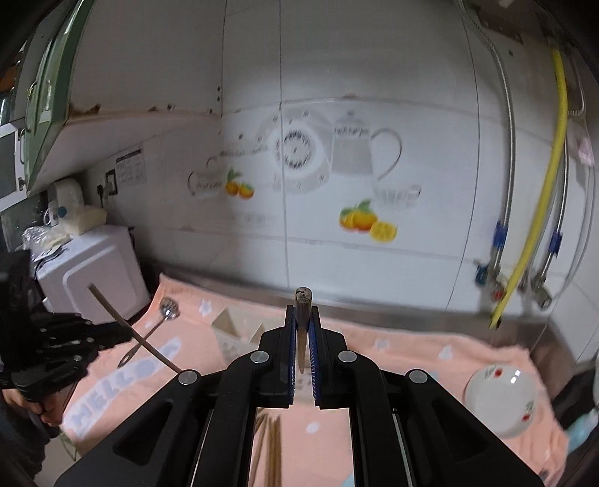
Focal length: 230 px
How far does the surface at (285, 218) lie from the point of view of this shot? Roughly is fine.
Roughly 42 cm from the viewpoint.
Who's closer to the camera, the surface at (312, 446) or the surface at (230, 216)?
The surface at (312, 446) is nearer.
quick q: the surface at (400, 364) under 29 cm from the cam?
no
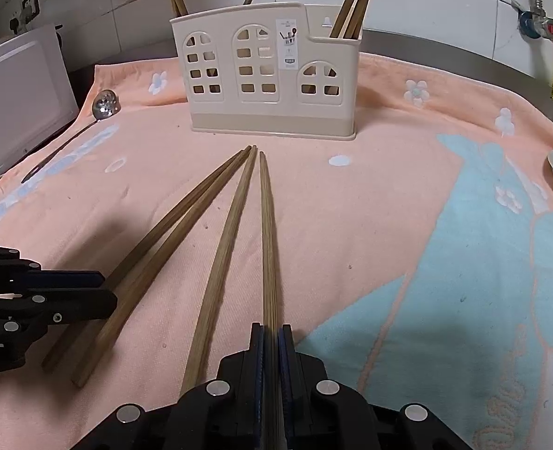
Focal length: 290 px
How far does the surface at (479, 259) lie from the point of view of this shot? Roughly is fine.
Roughly 16 cm from the viewpoint.
Who's closer to the camera, the surface at (135, 193) or the surface at (307, 373)?
The surface at (307, 373) is nearer.
quick q: the surface at (422, 301) under 25 cm from the cam?
yes
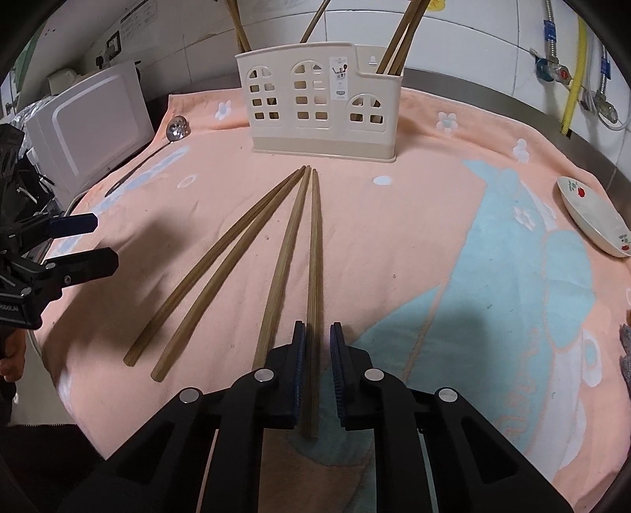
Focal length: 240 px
How far does the surface at (234, 257) lie from the point of view of this shot? Roughly is fine.
Roughly 17 cm from the viewpoint.
Who's closer to the camera, the surface at (290, 136) or the surface at (502, 306)?
The surface at (502, 306) is nearer.
quick q: the surface at (263, 210) under 10 cm from the cam?
no
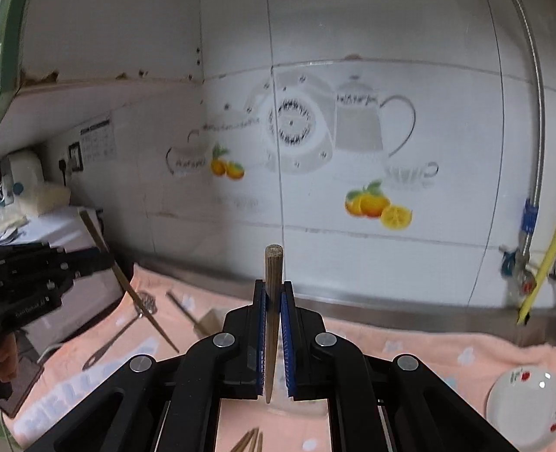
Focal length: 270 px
How far does the surface at (368, 198) lie from the point of view of this shot? Roughly is fine.
Roughly 36 cm from the viewpoint.
Who's closer to the camera, the surface at (276, 11) or the surface at (365, 390)?
The surface at (365, 390) is nearer.
quick q: the surface at (234, 363) under 20 cm from the cam?
yes
